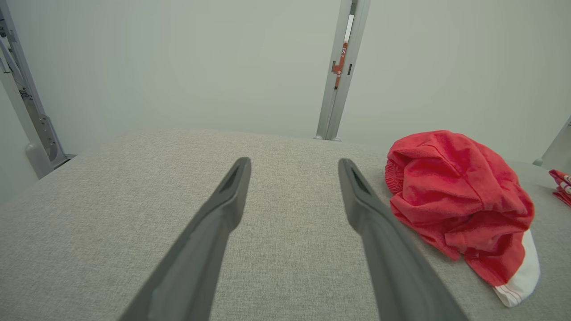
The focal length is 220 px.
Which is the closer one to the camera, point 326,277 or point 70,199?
point 326,277

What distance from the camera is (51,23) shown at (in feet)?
1.95

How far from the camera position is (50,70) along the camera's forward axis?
0.66 m

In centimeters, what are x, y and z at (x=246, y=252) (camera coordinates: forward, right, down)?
(21.6, -3.9, 9.9)

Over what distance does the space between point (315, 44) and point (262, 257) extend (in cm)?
63.0

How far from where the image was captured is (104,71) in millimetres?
670

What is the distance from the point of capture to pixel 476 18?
624 millimetres

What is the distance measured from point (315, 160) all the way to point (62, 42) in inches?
33.33

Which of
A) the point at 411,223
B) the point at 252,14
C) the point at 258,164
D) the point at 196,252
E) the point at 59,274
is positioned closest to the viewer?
the point at 196,252

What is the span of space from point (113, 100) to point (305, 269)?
840 mm

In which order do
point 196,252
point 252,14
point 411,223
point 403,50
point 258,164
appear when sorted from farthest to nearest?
1. point 403,50
2. point 252,14
3. point 258,164
4. point 411,223
5. point 196,252

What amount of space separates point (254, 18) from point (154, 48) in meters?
0.32

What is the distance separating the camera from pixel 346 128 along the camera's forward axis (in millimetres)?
791

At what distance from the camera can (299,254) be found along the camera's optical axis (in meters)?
0.22

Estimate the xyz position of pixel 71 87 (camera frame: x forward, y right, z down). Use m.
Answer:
(0.690, -0.710, -0.220)

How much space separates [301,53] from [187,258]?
27.53 inches

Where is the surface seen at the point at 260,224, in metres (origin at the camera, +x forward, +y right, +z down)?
(0.247, -0.028, 0.081)

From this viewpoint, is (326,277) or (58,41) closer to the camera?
(326,277)

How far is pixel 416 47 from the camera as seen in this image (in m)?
0.66

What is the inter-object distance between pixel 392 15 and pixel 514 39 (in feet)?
1.39

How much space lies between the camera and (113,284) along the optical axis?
17.9 centimetres

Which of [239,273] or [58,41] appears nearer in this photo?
[239,273]

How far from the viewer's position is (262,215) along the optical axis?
0.26 m
